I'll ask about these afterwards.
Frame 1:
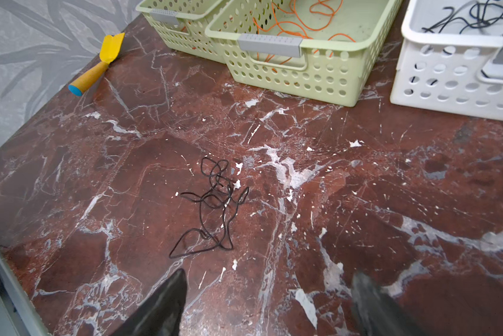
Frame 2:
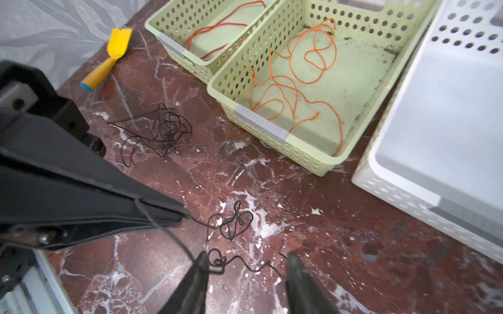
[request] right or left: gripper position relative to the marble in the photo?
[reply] left
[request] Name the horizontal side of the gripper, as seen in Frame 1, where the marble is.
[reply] right
